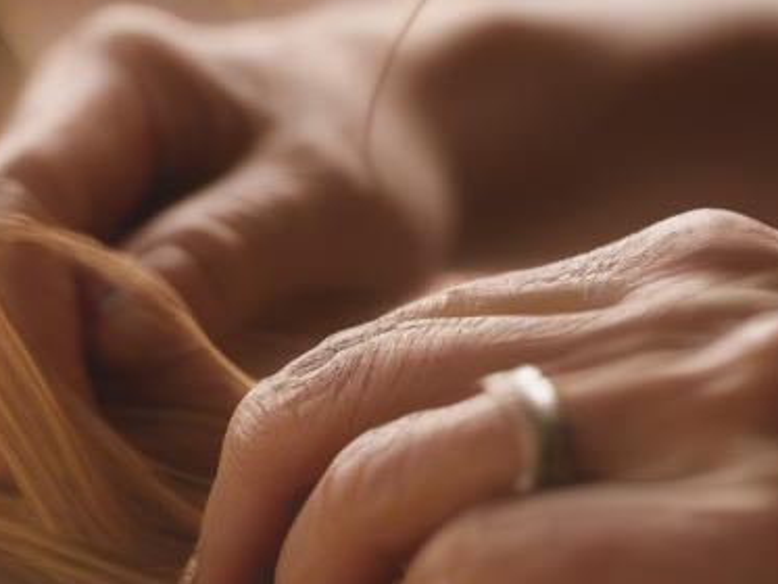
Compare the spot at pixel (x=134, y=99) with the spot at pixel (x=443, y=578): which one is closer to the camera?
A: the spot at pixel (x=134, y=99)
B: the spot at pixel (x=443, y=578)
-> B
I'm wondering how far the spot at pixel (x=234, y=516) is from the silver ring located at (x=535, y=428).
A: 240 mm
B: 124 mm
C: 64 mm
D: 466 mm
-> C
Hey, which is nearer the camera, the spot at pixel (x=107, y=132) or the silver ring located at (x=535, y=428)?
A: the silver ring located at (x=535, y=428)
B: the spot at pixel (x=107, y=132)
-> A
1000 mm: is the spot at pixel (x=234, y=516) farther than that from the camera?
A: Yes
B: No
-> B
how far the spot at pixel (x=134, y=99) from the spot at pixel (x=443, y=578)
A: 610 mm
B: 1204 mm
C: 157 mm
D: 310 mm
-> C
